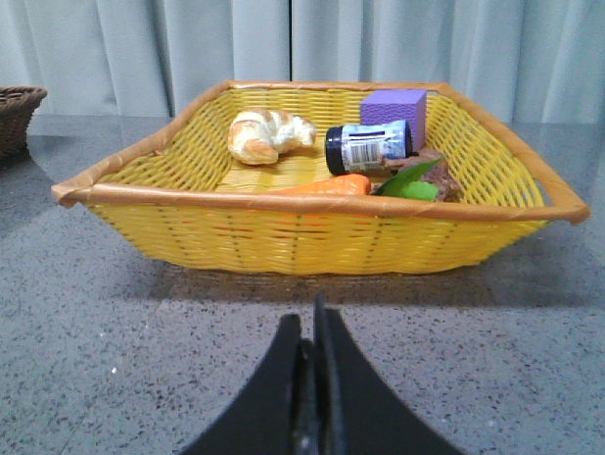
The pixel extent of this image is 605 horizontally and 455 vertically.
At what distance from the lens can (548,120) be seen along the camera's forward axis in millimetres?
718

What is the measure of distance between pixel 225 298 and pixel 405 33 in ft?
1.793

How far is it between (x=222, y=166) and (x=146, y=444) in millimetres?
325

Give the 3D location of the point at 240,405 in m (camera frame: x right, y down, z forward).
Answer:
(-0.010, 0.028, 0.076)

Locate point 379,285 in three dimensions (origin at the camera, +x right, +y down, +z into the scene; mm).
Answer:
(49, 37, 311)

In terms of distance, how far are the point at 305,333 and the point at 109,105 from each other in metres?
0.780

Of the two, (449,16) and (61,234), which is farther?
(449,16)

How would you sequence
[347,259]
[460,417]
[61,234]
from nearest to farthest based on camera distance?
1. [460,417]
2. [347,259]
3. [61,234]

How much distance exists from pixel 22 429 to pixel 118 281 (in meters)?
0.119

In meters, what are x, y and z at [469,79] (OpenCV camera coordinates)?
(0.245, -0.216, 0.707)

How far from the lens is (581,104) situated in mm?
706

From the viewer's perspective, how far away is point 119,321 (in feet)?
0.923

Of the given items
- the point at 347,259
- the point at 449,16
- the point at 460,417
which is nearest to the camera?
the point at 460,417

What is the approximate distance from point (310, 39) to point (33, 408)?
0.617 meters

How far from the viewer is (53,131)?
688mm

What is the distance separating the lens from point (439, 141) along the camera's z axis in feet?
1.709

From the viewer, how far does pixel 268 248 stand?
28.0 centimetres

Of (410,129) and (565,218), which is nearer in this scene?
(565,218)

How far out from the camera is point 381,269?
0.298 m

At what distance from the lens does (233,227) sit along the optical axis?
0.267 metres

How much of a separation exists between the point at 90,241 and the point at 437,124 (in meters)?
0.384

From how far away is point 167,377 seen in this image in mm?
240

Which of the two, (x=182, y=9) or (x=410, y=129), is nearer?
(x=410, y=129)
